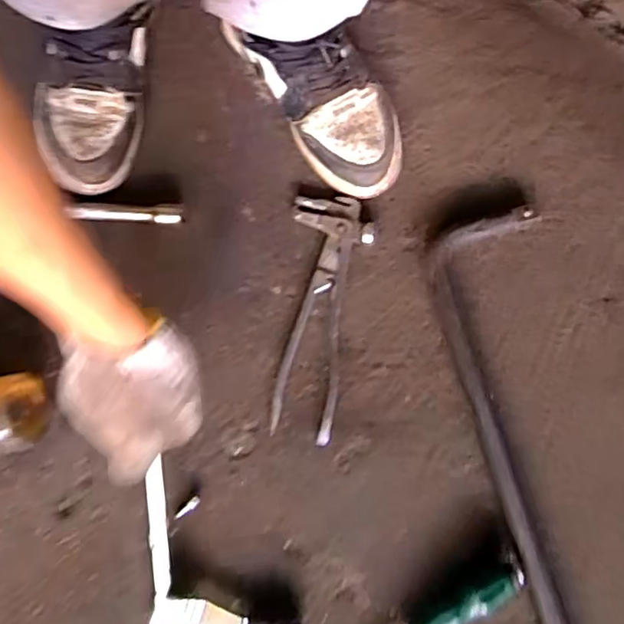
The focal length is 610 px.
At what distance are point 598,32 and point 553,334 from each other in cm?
44.6

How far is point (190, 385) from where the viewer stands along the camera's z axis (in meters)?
0.437

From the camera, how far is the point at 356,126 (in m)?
0.589

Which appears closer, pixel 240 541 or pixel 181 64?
pixel 240 541

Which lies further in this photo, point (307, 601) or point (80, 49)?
point (80, 49)

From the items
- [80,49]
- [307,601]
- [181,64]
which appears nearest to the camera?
[307,601]

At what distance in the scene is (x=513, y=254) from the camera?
0.586 metres

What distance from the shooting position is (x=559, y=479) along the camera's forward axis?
51.9 cm

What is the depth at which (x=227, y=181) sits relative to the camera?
0.627 meters

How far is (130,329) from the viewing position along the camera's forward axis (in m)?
0.381

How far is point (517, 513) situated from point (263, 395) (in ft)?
0.794

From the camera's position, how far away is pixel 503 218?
1.885ft

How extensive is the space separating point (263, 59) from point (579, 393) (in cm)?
42.5

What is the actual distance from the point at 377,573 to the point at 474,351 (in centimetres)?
21.2

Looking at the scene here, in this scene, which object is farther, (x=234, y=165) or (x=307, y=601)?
(x=234, y=165)

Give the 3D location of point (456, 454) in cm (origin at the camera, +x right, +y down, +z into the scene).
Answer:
(12.8, 12.6, 53.8)

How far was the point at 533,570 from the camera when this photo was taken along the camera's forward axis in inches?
19.58

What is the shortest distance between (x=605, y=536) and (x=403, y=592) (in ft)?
0.571

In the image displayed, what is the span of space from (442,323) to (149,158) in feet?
1.141

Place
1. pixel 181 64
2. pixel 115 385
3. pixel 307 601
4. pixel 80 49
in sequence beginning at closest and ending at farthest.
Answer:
pixel 115 385
pixel 307 601
pixel 80 49
pixel 181 64

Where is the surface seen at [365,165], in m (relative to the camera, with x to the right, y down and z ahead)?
(0.051, -0.139, 0.578)

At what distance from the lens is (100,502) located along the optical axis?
1.765ft

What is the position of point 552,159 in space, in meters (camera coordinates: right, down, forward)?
(0.249, -0.157, 0.629)
